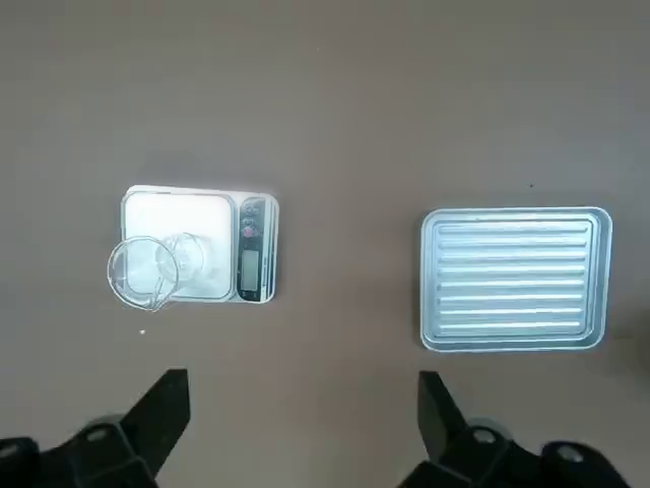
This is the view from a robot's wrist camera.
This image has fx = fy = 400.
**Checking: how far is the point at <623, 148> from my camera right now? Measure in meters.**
0.522m

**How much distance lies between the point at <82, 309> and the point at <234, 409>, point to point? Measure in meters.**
0.256m

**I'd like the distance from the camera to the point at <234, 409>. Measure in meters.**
0.568m

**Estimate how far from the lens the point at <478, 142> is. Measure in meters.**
0.523m

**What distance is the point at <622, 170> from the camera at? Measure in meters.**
0.526m

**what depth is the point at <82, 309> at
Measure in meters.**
0.550m

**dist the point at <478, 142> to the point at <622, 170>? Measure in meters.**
0.198m

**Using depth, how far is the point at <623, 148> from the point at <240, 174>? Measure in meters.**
0.514m

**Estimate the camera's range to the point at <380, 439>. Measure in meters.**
0.574m

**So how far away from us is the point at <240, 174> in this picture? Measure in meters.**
0.529m

